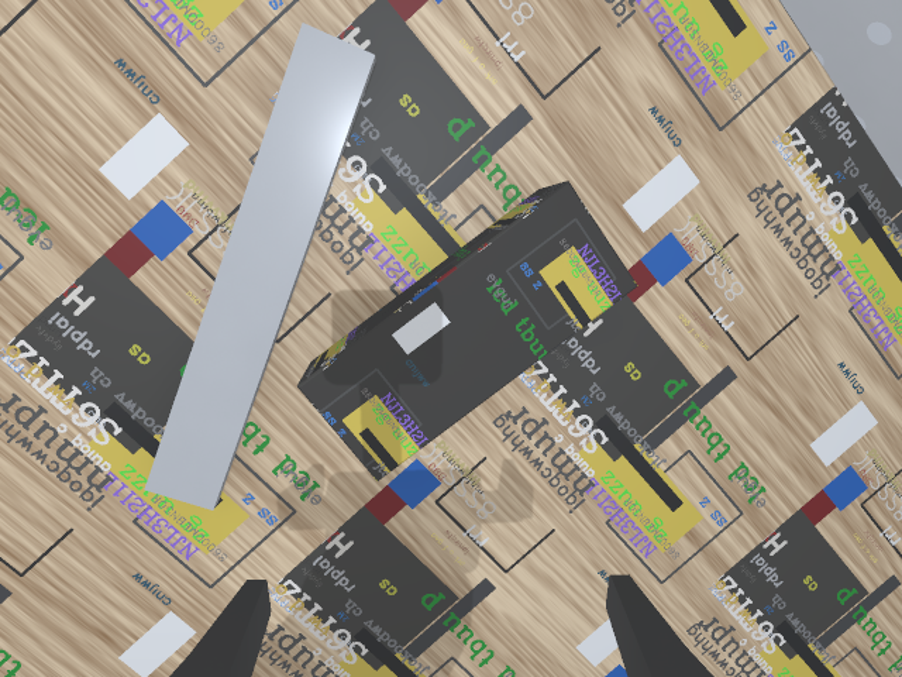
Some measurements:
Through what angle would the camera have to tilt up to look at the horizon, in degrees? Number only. 78
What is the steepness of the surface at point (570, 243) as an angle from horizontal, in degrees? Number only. 0
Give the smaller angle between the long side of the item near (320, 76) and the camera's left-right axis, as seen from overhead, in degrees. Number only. 68
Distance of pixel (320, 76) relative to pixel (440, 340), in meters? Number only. 0.13
